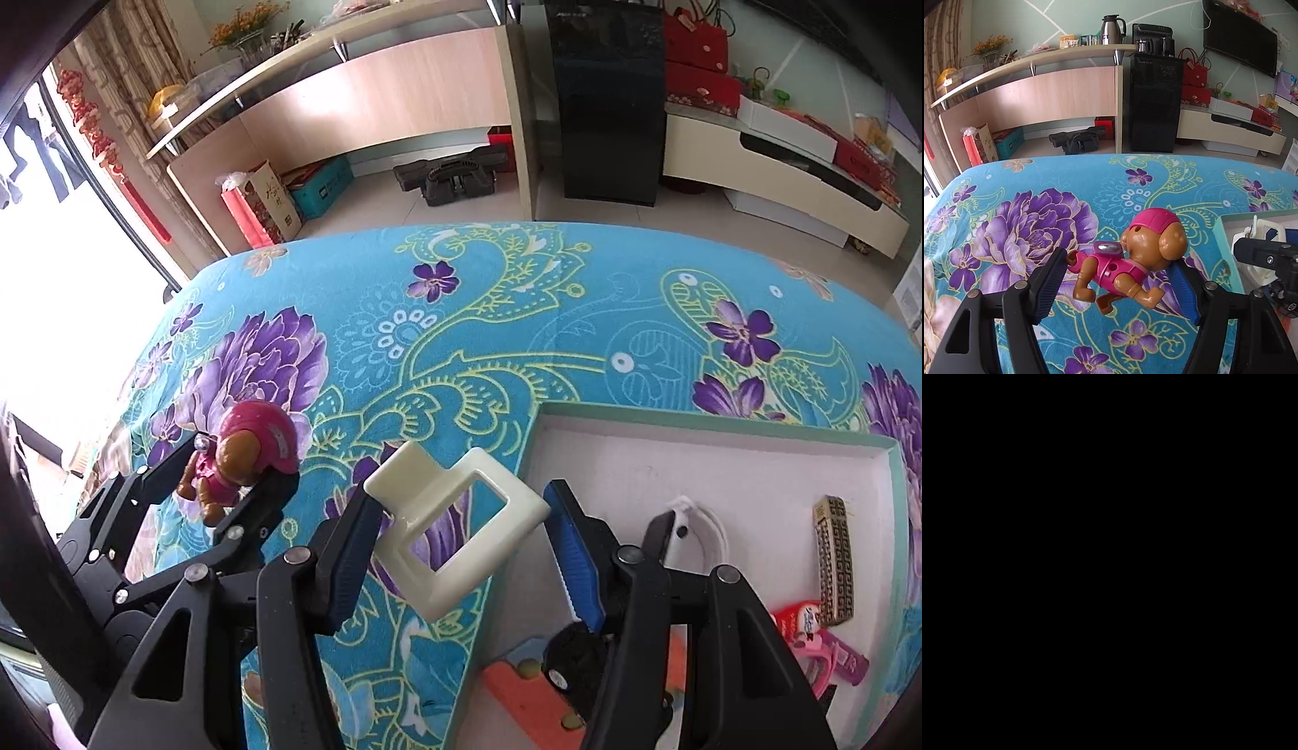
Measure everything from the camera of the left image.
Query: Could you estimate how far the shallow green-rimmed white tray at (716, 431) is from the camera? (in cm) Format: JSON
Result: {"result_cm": 15.8}
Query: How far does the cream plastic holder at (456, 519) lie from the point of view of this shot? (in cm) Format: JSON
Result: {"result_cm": 18.9}
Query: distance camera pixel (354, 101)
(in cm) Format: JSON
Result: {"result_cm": 93.9}
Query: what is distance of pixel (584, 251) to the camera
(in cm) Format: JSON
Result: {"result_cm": 25.7}
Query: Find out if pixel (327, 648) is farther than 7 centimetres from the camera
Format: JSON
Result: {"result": true}
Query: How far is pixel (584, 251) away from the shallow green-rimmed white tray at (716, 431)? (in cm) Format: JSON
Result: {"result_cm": 17.3}
